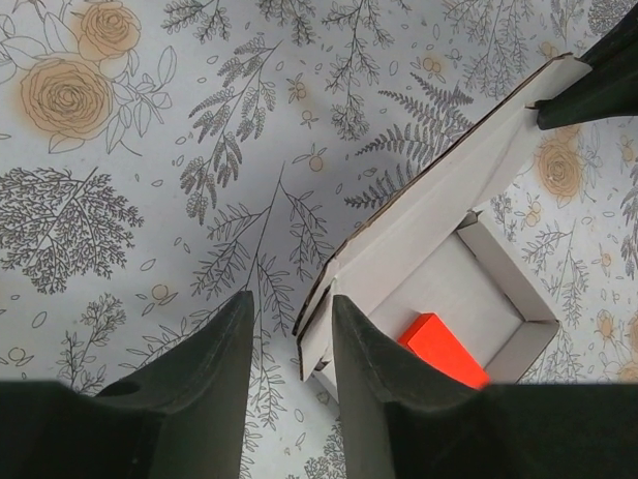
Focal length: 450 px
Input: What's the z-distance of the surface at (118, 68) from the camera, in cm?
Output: It's 21.3cm away.
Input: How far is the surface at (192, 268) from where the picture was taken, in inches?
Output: Approximately 8.6in.
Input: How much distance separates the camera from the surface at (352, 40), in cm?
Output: About 26.6cm from the camera.
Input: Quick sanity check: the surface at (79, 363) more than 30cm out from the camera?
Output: no
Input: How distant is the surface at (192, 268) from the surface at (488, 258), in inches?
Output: Roughly 6.8in.
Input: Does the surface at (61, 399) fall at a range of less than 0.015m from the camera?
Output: no
